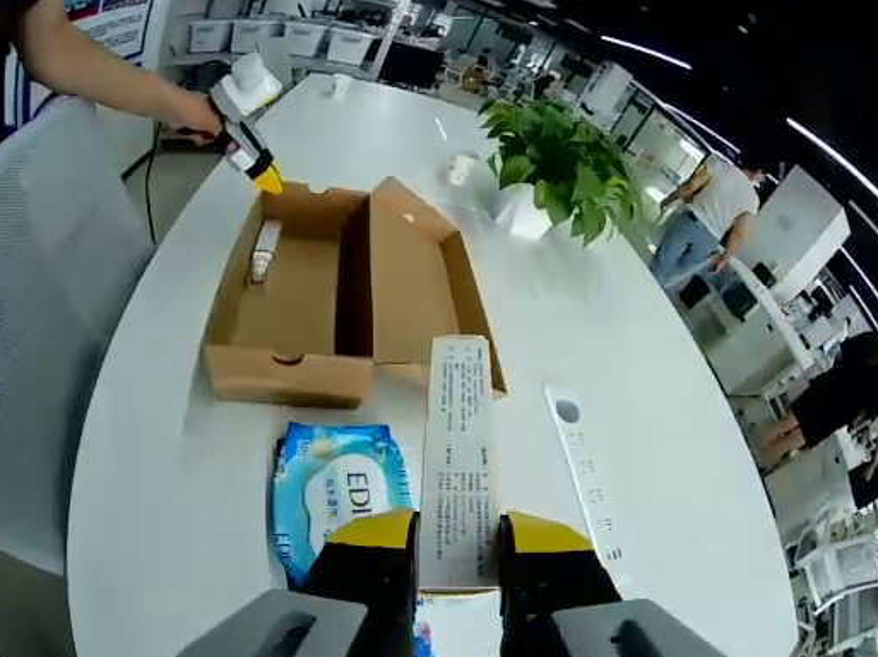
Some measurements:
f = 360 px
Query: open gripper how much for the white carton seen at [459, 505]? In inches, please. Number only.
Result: 1.0
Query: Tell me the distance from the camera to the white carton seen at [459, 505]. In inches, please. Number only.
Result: 4.5
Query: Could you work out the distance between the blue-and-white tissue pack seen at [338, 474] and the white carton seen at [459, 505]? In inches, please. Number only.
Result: 8.1
